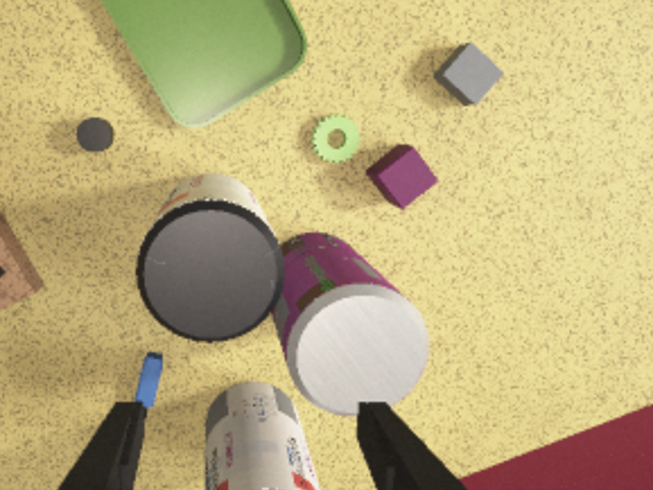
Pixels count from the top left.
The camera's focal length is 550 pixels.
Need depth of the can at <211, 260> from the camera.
23.0 cm.
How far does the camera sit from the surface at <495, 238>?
39.1 cm.
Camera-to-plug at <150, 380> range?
35.0 cm.
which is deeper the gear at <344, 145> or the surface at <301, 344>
The gear at <344, 145>.
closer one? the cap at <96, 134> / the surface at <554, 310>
The cap at <96, 134>.
